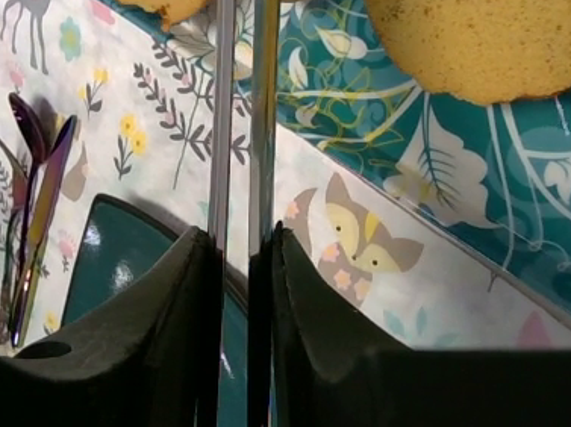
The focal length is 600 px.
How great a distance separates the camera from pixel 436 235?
0.226 meters

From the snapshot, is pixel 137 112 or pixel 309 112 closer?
pixel 309 112

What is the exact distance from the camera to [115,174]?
0.354 metres

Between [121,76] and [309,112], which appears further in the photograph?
[121,76]

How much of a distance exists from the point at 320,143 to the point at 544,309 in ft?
0.325

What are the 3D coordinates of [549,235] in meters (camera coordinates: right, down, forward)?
(0.087, 0.007, 0.198)

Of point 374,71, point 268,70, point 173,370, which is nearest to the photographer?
point 173,370

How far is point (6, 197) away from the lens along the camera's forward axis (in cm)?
45.7

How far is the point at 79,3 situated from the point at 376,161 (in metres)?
0.229

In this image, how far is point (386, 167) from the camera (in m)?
0.224

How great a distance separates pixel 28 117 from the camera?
38.4 centimetres

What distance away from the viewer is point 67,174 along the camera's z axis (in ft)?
1.284

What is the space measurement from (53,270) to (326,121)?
27.1cm

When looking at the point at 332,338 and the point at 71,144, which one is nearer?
the point at 332,338

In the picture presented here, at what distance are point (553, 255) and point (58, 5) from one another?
0.322 meters

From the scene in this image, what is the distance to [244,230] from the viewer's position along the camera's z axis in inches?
11.29

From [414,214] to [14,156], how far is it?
32.2cm

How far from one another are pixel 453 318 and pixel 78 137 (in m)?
0.260

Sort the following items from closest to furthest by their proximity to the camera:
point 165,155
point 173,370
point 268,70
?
point 173,370, point 268,70, point 165,155

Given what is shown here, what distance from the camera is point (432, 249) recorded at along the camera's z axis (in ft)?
0.747

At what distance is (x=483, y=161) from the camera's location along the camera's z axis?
0.678ft

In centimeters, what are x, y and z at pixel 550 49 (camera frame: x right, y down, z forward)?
(7.3, -4.5, 16.3)

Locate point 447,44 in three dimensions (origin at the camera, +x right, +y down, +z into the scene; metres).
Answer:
(0.050, -0.052, 0.181)
